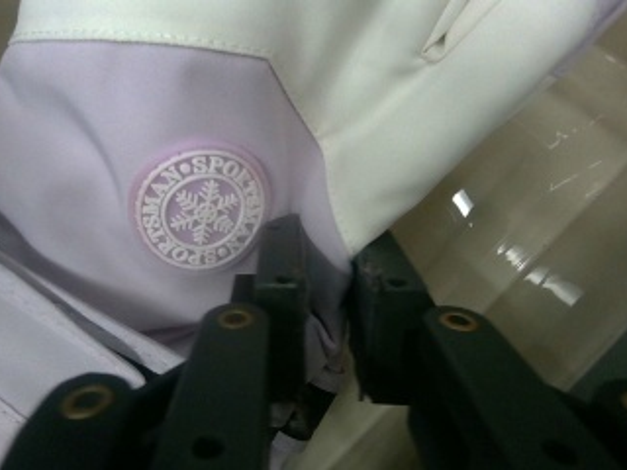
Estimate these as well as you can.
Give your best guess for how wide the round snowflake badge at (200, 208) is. 0.9 in
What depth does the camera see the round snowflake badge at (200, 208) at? 3.1 in
